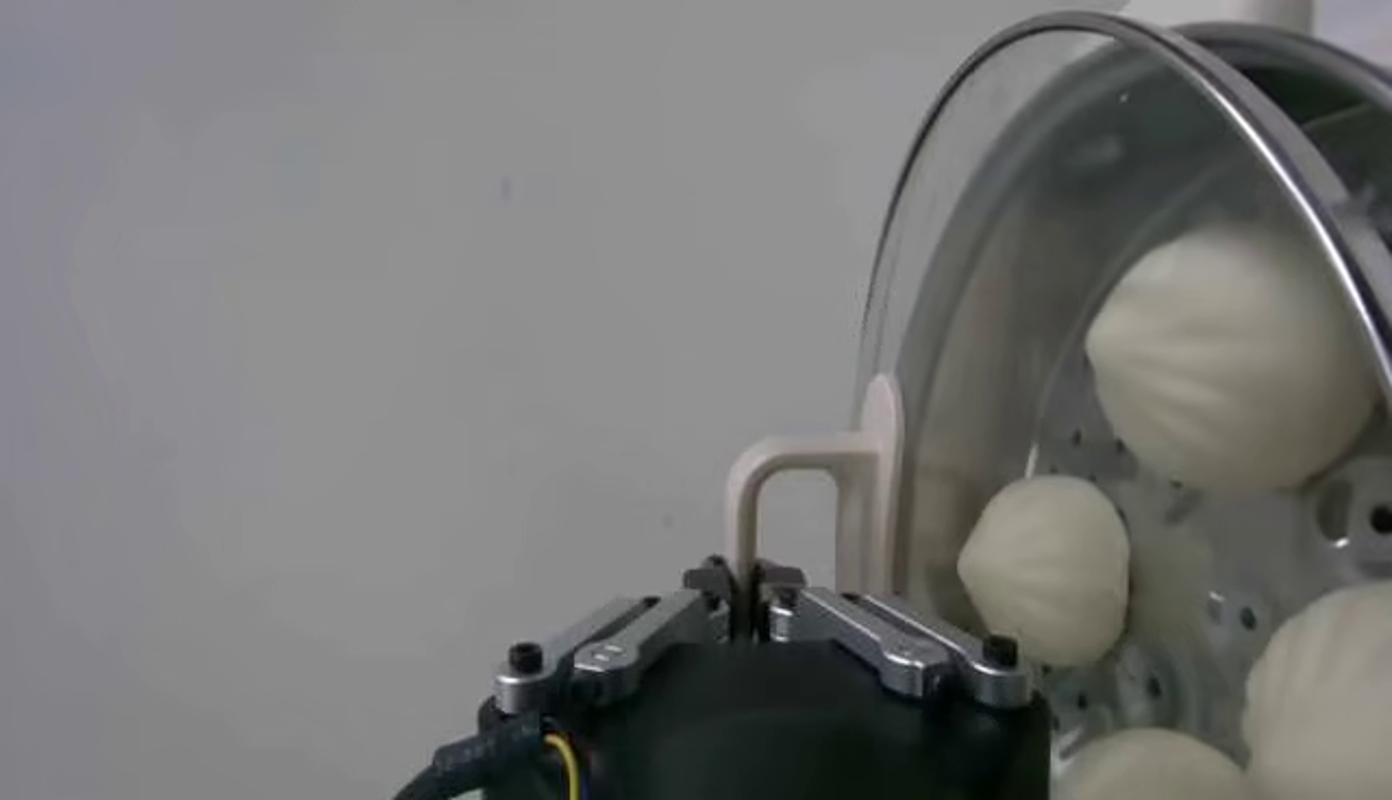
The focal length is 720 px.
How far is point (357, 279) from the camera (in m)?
0.496
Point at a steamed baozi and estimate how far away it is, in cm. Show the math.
Location: (1047, 553)
Edge pixels: (1042, 477), (1042, 661)
Apparent size = 661 − 477 = 184 px
Physical size ≈ 7.3 cm
Distance from the camera = focal length × physical size ÷ apparent size = 720 × 7.3 ÷ 184 = 28.6 cm
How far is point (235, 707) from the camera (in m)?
0.493
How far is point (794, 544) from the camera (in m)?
0.519
